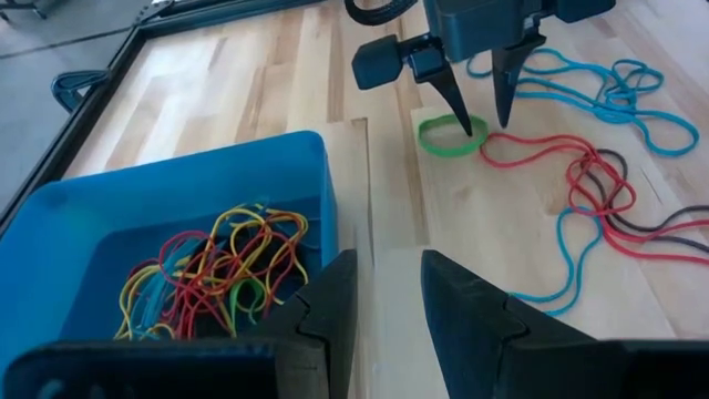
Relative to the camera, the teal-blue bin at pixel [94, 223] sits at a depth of 32.9 centimeters.
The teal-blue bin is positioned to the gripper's left.
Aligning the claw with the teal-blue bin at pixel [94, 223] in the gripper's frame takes 25.4 centimeters left and 7.5 centimeters down.
